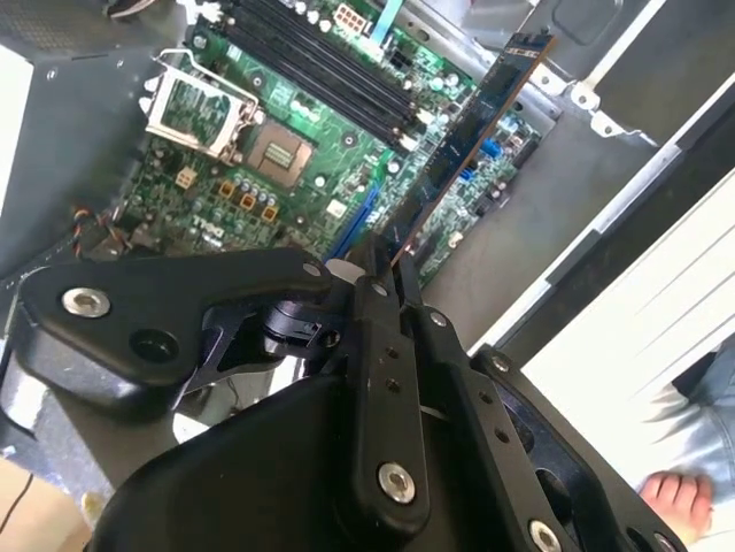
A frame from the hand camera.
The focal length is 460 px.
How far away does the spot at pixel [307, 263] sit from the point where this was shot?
About 11.5 centimetres from the camera.

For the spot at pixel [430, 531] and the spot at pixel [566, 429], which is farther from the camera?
The spot at pixel [566, 429] is the farther one.

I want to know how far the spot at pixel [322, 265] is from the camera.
I'd estimate 11.8 centimetres.

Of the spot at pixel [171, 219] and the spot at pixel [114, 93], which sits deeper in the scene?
It would be the spot at pixel [171, 219].

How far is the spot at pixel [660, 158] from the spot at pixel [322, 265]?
Close to 15.8 centimetres.

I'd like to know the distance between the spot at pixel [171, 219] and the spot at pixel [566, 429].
Estimated: 34.0 centimetres.

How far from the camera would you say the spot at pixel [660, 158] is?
The spot at pixel [660, 158] sits about 18.8 centimetres away.

